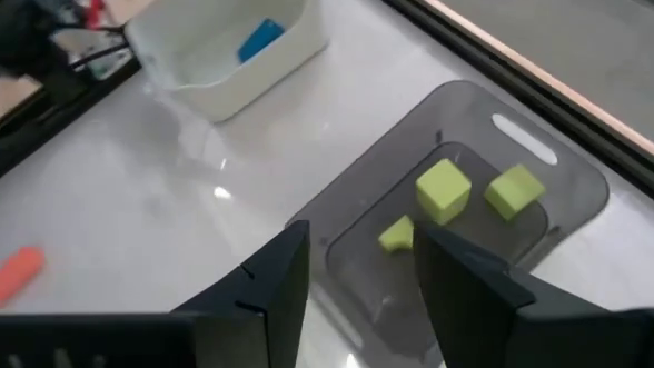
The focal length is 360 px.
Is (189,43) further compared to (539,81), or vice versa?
(189,43)

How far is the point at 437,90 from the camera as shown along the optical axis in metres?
0.275

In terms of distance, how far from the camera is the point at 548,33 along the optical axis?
1.287 meters

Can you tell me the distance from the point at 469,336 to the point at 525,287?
1.6 centimetres

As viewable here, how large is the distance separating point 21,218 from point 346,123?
0.419m

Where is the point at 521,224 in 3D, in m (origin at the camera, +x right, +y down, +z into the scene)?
(0.162, 0.033, 0.297)

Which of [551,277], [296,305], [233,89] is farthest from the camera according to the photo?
[233,89]

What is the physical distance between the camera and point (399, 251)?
0.315 meters

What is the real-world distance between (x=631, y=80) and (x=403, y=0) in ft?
3.881

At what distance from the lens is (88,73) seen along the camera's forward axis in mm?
476

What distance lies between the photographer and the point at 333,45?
422mm

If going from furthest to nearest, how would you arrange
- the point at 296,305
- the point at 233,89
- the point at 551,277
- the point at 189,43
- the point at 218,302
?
1. the point at 189,43
2. the point at 233,89
3. the point at 551,277
4. the point at 296,305
5. the point at 218,302

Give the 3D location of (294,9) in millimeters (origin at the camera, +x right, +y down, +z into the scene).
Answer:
(-41, -218, 450)

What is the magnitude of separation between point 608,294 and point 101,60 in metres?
0.606

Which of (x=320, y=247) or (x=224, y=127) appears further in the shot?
(x=224, y=127)

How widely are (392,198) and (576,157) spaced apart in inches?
5.83

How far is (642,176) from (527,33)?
1.271 m

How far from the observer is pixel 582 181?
0.238 m

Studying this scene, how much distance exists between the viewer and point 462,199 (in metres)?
0.269

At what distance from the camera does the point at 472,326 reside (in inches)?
2.85

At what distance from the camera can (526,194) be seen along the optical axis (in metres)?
0.273

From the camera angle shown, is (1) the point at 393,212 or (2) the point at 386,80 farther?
(2) the point at 386,80

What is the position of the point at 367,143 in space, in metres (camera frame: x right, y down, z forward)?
(0.041, -0.040, 0.365)
